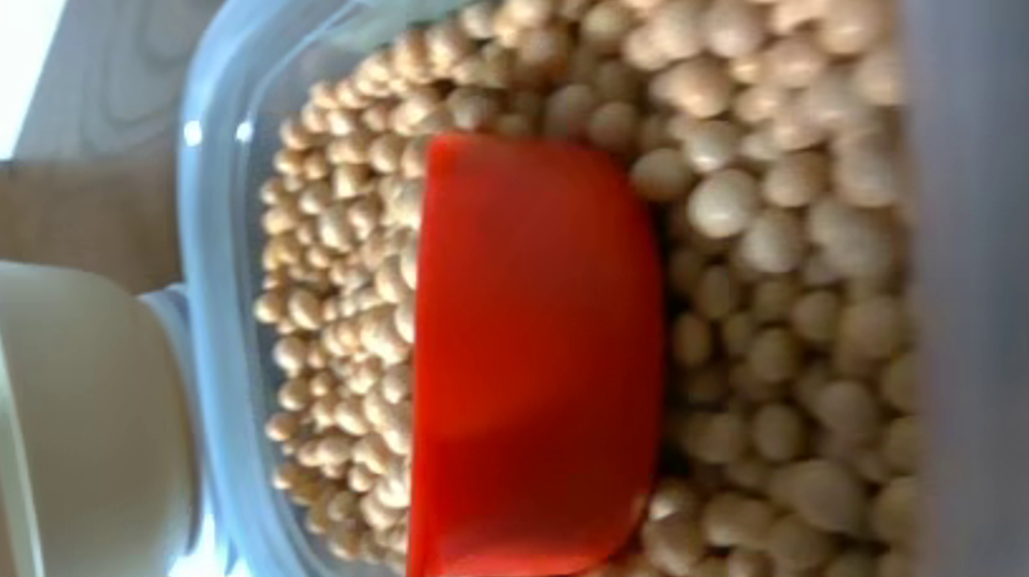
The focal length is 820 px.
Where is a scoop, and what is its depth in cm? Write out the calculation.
Position in the image: (538, 394)
Edge pixels: (415, 405), (659, 415)
Apparent size = √((659 - 415)² + (415 - 405)²) = 244 px
Actual size ≈ 2.9 cm
Depth = focal length · actual size / apparent size = 820 · 2.9 / 244 = 9.7 cm
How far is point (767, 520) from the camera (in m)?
0.087
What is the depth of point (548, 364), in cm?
9.2
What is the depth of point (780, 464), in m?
0.086
